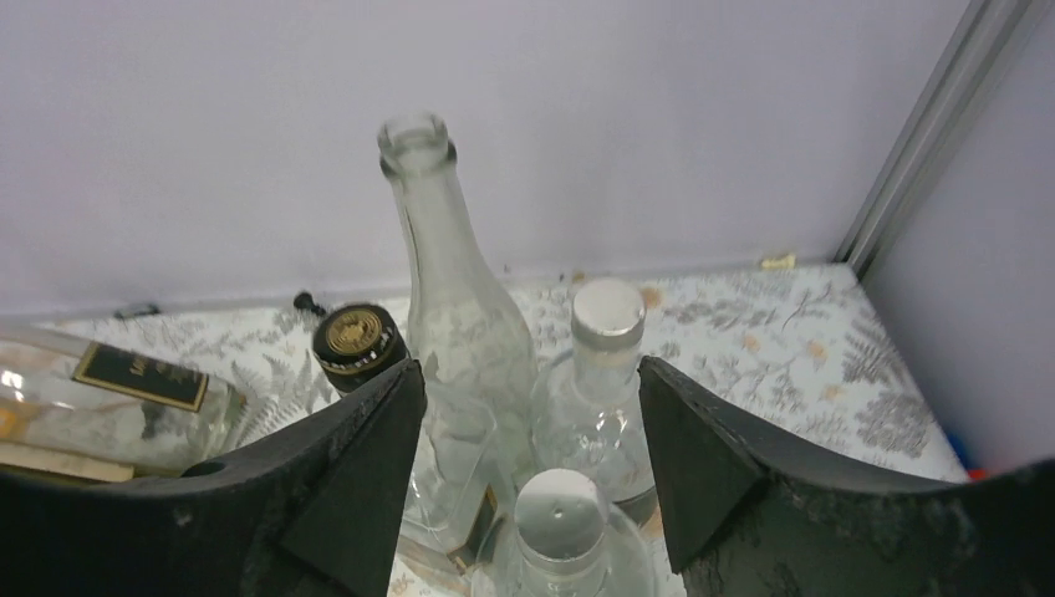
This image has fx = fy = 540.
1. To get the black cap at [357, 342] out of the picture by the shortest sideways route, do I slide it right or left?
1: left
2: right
1: left
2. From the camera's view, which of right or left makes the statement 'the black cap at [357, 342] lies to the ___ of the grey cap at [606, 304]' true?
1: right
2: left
2: left
